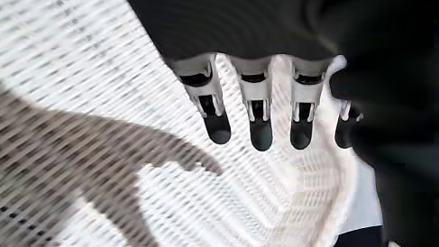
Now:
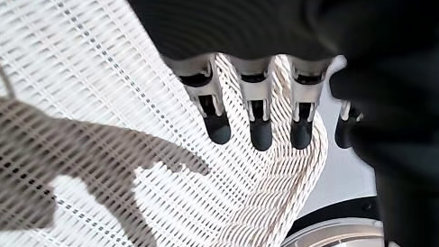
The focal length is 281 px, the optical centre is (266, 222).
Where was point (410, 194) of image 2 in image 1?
on the gripper
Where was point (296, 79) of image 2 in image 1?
on the gripper
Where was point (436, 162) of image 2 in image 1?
on the gripper
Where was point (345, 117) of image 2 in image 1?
on the gripper
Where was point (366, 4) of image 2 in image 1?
on the gripper
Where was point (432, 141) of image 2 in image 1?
on the gripper
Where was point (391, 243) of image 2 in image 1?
on the gripper
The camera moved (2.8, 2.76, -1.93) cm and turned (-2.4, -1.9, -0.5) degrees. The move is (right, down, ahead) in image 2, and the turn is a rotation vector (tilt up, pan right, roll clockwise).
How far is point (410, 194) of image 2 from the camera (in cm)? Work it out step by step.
Match in image 1: it moves with the camera, so can't triangulate
Depth ≈ 6.0 cm
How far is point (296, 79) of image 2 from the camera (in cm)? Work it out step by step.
Match in image 1: it moves with the camera, so can't triangulate
Depth ≈ 12.5 cm
